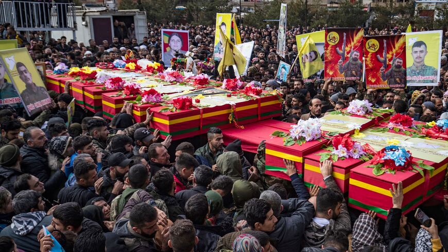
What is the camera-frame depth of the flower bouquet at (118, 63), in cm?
1136.7
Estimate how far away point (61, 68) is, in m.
10.438
